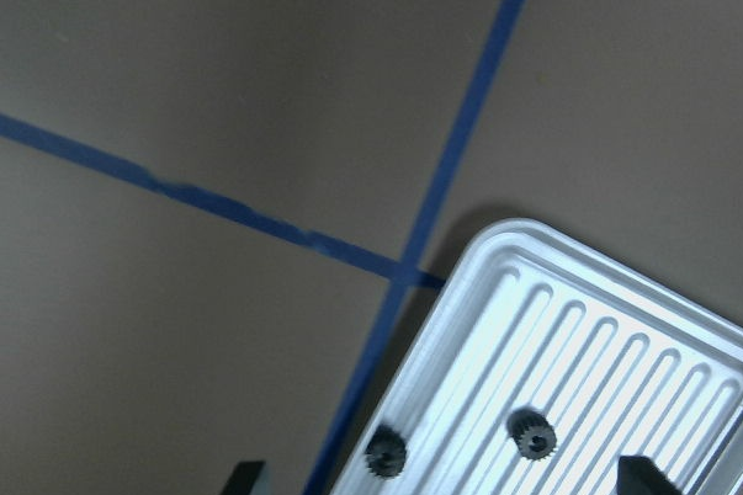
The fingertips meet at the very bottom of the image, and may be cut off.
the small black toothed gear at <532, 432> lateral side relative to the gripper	Right
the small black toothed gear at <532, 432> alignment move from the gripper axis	Right: 58 mm; down: 43 mm
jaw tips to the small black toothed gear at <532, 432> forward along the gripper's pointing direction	132 mm
